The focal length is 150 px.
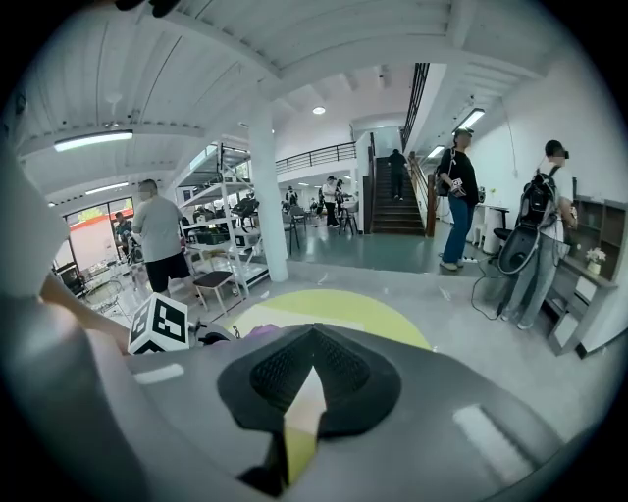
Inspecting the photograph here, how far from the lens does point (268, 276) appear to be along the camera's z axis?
2.30 metres

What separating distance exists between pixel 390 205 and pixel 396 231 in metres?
0.98

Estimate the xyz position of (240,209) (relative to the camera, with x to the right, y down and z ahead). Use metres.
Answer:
(-0.903, -0.515, 1.671)

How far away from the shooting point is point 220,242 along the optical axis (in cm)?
219.1

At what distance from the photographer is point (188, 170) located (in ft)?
14.41

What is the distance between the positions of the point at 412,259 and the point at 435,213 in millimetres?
1609

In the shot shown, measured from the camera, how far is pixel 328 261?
205.1 cm

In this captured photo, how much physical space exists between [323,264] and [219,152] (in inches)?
72.95

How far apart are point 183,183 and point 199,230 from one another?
93.8cm

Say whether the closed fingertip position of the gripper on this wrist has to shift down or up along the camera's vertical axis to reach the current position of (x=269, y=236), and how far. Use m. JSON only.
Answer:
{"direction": "up", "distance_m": 0.252}

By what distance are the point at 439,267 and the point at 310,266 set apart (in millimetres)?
1671

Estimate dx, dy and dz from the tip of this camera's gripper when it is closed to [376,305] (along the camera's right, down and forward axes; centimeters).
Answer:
(22.6, 14.0, 38.2)

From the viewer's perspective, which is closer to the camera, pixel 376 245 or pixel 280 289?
pixel 280 289

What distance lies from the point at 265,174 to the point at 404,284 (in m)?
2.20

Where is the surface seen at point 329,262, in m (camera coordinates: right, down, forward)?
(0.197, 0.150, 2.006)

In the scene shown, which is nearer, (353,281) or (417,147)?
(353,281)

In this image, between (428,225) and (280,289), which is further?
(428,225)

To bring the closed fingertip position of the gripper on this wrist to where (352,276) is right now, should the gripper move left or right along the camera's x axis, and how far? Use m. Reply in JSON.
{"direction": "right", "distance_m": 0.488}

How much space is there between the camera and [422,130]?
2.29 metres

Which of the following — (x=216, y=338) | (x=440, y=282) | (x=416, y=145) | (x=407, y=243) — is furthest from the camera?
(x=416, y=145)

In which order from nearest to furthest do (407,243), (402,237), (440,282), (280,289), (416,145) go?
1. (440,282)
2. (280,289)
3. (407,243)
4. (402,237)
5. (416,145)

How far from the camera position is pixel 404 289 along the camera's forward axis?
158.2cm

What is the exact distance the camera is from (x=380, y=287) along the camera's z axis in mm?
1712

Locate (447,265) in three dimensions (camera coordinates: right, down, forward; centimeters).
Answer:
(158.4, 16.5, 141.2)

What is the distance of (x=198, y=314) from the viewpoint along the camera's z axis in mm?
1457

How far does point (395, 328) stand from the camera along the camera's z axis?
37.3 cm

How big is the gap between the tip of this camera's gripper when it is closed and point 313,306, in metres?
0.45
